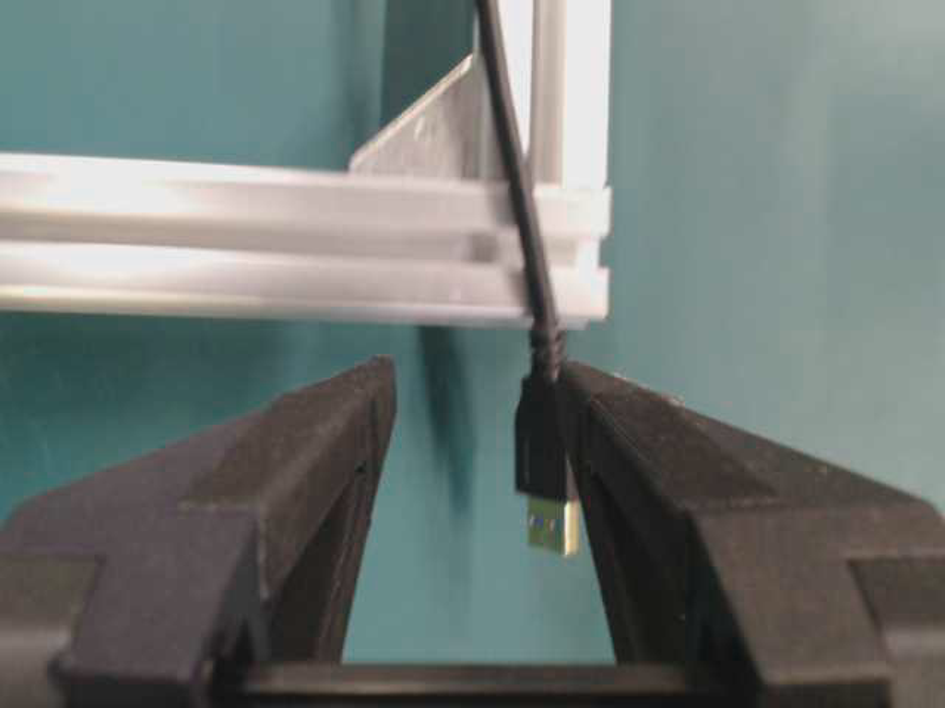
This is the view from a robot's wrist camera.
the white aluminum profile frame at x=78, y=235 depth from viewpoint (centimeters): 20.6
